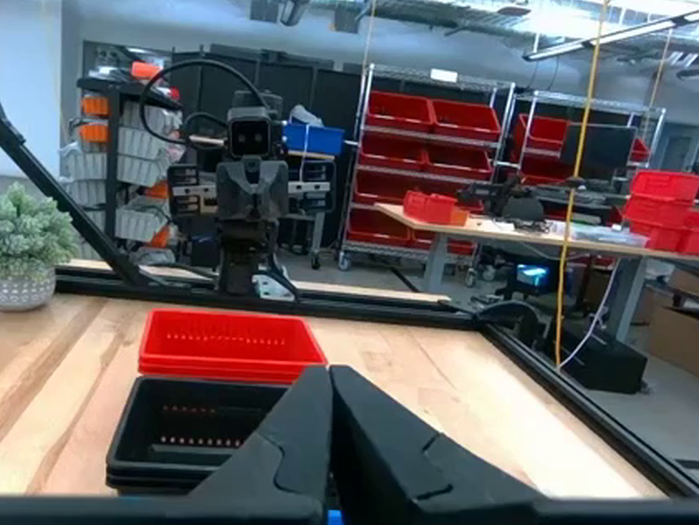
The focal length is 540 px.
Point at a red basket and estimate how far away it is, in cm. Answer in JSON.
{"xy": [401, 111], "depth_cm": 436.8}
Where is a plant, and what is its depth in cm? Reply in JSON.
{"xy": [9, 236], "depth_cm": 59.5}
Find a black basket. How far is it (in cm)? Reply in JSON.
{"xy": [189, 418], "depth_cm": 39.7}
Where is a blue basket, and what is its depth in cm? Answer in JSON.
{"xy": [325, 136], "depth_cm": 424.4}
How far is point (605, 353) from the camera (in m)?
2.826
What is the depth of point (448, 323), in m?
0.789
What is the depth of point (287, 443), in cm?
7.1
